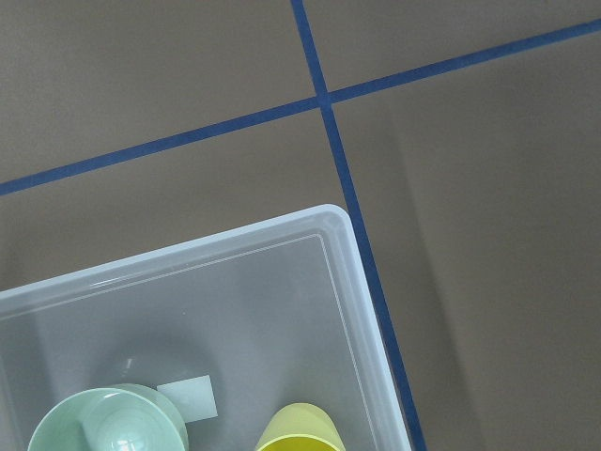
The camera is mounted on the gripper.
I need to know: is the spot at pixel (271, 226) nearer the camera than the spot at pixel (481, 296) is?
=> yes
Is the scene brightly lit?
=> No, the lighting is fairly dim and soft.
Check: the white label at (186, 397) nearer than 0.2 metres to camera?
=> no
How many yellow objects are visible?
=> There is one yellow object, partly cut off at the bottom edge.
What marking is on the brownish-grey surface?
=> Blue lines cross each other on it.
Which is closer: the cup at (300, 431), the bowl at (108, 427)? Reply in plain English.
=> The cup is closer.
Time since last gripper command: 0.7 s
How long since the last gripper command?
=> It has been 0.7 s since the last gripper command.
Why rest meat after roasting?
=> Resting helps the meat keep its juices when it is cut.
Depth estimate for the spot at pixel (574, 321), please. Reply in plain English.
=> Approximately 0.364 metres.
